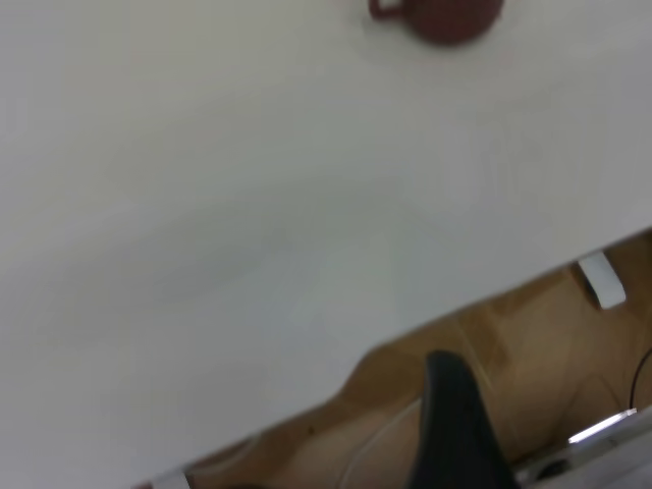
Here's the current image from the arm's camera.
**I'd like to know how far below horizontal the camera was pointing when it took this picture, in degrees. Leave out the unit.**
69

